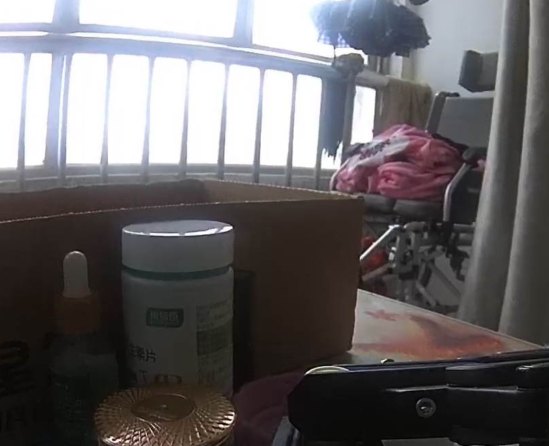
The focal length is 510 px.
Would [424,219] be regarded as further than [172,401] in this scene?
Yes

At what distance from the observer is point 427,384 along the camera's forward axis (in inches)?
3.61

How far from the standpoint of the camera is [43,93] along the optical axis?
1664 millimetres

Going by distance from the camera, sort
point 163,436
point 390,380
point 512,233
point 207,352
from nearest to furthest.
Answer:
point 390,380 → point 163,436 → point 207,352 → point 512,233

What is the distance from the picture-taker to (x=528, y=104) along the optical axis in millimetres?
1040

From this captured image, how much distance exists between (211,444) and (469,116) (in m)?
1.752

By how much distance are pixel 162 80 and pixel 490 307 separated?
1402 millimetres

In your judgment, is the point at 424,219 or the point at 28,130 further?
the point at 28,130

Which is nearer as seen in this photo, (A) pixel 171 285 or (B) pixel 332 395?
(B) pixel 332 395

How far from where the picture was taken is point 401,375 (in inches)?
3.70

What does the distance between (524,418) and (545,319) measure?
1095 millimetres

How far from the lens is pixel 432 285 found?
131.4 cm

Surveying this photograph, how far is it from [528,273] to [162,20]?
1615 millimetres

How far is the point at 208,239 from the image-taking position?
0.646ft

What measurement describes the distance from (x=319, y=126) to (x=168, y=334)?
6.455 ft

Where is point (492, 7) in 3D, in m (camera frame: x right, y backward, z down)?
(0.834, -1.813, -0.905)

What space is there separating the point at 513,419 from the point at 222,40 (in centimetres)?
204.0

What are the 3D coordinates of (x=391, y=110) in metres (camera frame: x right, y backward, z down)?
(0.490, -2.145, -0.492)

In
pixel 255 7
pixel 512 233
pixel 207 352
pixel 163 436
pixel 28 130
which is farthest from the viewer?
pixel 255 7

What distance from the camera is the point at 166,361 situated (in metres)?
0.193

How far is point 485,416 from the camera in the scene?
3.13 inches

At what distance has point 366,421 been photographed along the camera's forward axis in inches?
3.78

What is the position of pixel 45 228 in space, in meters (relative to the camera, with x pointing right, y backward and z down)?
(-0.095, -0.199, -0.001)
